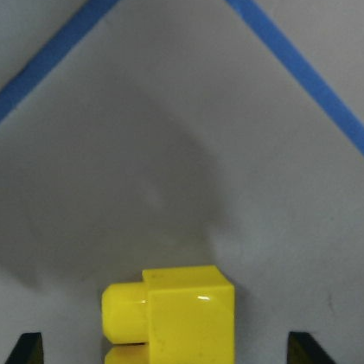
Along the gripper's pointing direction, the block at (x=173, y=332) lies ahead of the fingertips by 1.5 centimetres.
